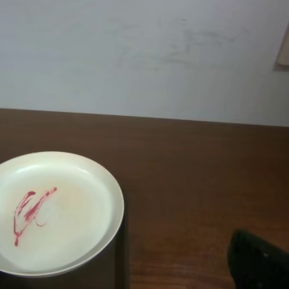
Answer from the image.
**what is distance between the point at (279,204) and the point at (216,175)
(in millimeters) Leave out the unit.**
93

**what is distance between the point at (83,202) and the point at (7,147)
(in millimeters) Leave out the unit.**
215

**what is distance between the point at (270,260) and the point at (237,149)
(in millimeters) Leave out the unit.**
493

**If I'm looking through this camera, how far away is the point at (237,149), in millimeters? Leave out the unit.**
550

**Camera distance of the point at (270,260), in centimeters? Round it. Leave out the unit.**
8

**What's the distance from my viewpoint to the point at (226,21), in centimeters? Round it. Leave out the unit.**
56

